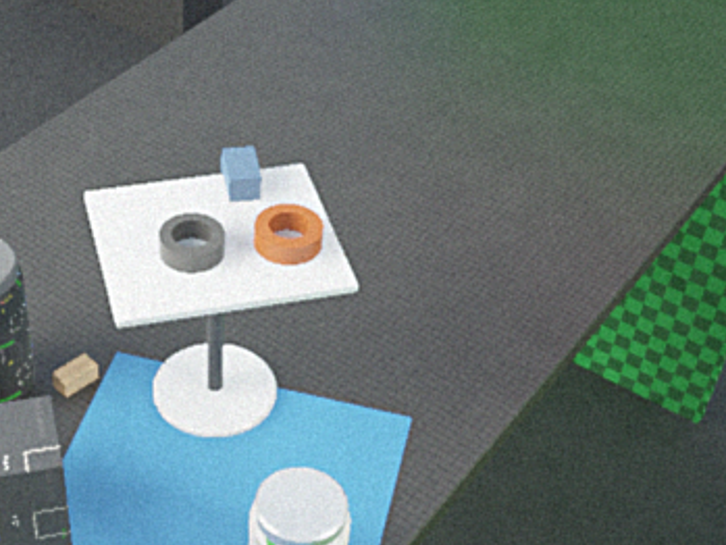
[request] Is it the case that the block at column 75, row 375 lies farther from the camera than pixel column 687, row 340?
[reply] No
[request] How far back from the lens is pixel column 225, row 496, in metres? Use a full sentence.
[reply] The depth at pixel column 225, row 496 is 1.053 m.
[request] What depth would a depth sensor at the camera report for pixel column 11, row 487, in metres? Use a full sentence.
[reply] From where the picture was taken, pixel column 11, row 487 is about 0.773 m away.
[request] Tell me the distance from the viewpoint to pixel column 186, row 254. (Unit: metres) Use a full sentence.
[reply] Measured from the camera, pixel column 186, row 254 is 0.969 m away.
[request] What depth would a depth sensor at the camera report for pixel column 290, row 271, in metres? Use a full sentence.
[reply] In camera coordinates, pixel column 290, row 271 has a depth of 0.994 m.
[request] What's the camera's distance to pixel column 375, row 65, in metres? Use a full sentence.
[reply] Looking through the camera, pixel column 375, row 65 is about 1.549 m away.
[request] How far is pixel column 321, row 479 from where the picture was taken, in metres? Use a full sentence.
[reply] Relative to the camera, pixel column 321, row 479 sits at a depth of 0.951 m.
